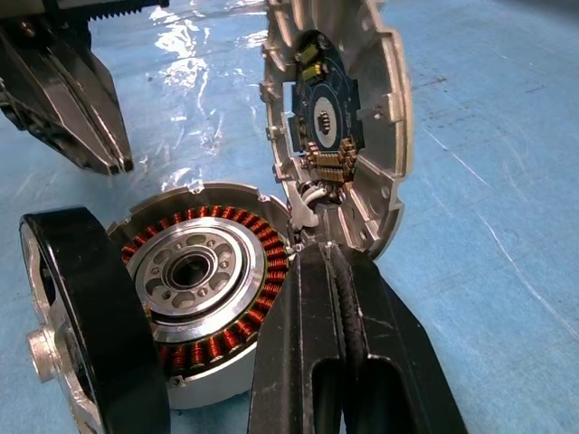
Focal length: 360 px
What's the depth of point 145,414 in this frame? Answer in mm. Digits only.
74

Depth to point 337,346, please. Answer in mm. Digits only.
62

So how far away from us is point 508,183 in this picture? Answer in mm. Digits only.
203

